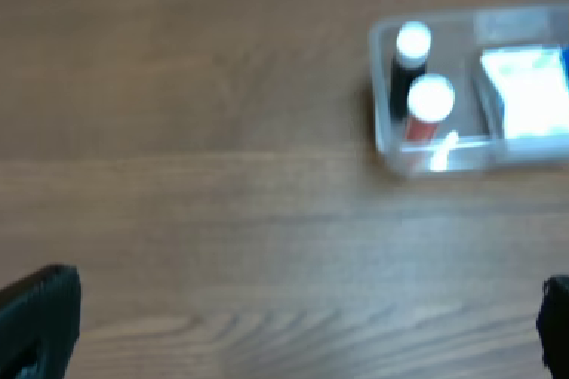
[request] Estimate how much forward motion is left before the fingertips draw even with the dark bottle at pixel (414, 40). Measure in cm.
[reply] It's 34 cm.
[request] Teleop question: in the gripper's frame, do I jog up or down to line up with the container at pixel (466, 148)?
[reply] It's down.
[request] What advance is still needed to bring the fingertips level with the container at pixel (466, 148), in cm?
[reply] Close to 30 cm.
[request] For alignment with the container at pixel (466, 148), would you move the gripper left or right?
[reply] My answer: right.
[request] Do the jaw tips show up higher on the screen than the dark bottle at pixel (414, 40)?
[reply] No.
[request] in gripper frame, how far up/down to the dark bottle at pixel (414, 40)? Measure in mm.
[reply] Go 49 mm down.
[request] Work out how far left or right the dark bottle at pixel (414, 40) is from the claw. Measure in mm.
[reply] Close to 91 mm right.
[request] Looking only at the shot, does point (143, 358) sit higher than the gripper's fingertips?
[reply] No.
